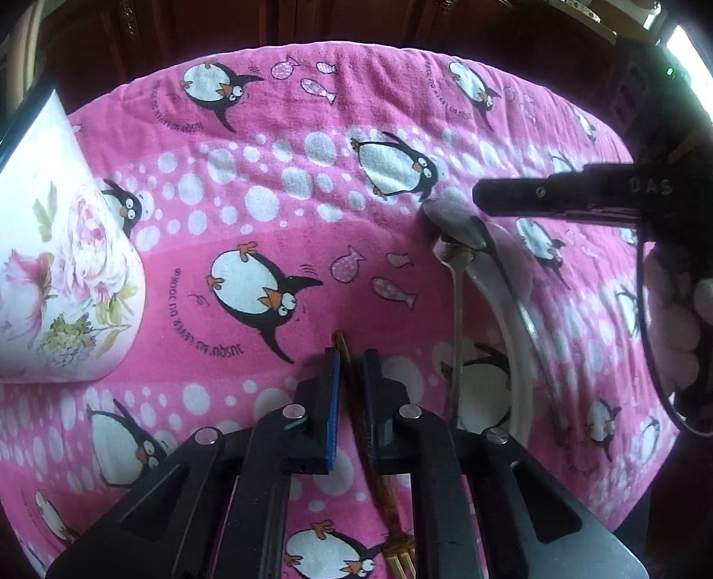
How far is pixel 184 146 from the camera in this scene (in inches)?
5.39

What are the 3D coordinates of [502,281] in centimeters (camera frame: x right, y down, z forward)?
(8.3, -0.4, 14.6)

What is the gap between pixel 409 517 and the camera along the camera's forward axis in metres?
0.100

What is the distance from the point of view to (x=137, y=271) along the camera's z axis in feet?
0.369

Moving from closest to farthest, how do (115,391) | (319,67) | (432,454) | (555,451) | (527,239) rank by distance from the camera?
1. (432,454)
2. (115,391)
3. (555,451)
4. (319,67)
5. (527,239)

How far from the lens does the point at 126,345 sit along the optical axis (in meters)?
0.105

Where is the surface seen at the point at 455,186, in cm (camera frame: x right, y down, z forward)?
(6.7, -7.0, 17.5)

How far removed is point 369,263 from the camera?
0.474ft

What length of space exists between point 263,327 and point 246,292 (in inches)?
0.77

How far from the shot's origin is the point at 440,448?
6.5 cm

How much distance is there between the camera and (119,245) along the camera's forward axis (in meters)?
0.093

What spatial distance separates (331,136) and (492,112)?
0.466 feet

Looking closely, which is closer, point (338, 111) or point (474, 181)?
point (338, 111)

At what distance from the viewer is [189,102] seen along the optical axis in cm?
12.7

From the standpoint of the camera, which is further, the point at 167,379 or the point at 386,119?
the point at 386,119

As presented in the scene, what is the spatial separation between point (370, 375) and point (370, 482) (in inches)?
2.18

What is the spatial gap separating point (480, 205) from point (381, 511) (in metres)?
0.167

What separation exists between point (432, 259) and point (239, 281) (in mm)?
102

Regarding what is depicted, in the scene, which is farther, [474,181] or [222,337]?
[474,181]

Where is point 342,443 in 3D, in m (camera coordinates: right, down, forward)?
(-0.006, 0.067, 0.110)

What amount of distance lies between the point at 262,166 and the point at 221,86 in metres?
0.067

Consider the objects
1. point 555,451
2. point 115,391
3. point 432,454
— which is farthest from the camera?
point 555,451

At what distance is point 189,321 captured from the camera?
4.67 inches
